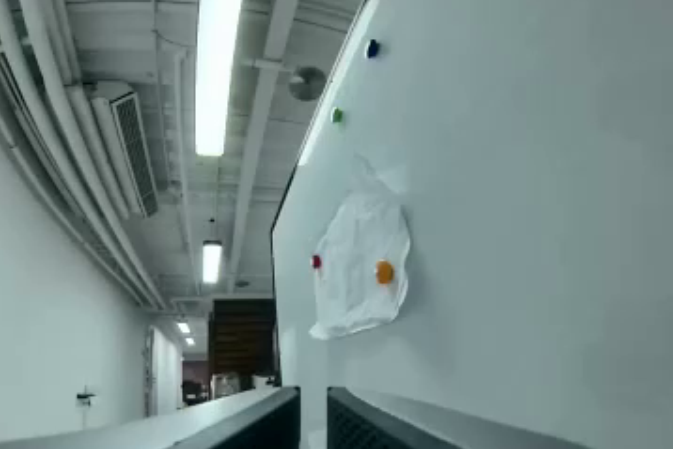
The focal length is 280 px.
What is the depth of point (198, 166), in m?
2.328
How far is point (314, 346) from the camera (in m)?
0.560
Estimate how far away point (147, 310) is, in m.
4.193
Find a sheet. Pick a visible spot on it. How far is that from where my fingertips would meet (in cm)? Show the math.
Where the fingertips would meet: at (298, 368), depth ~ 10.7 cm
Sheet: at (361, 265), depth ~ 39.4 cm
Ahead = object depth - fingertip depth = 39.4 - 10.7 = 28.7 cm
Right of the fingertips ~ 7.2 cm
Down from the fingertips ~ -1.0 cm
Distance = sqrt(ahead**2 + right**2 + down**2) = sqrt(28.7**2 + 7.2**2 + (-1.0)**2) = 29.6 cm
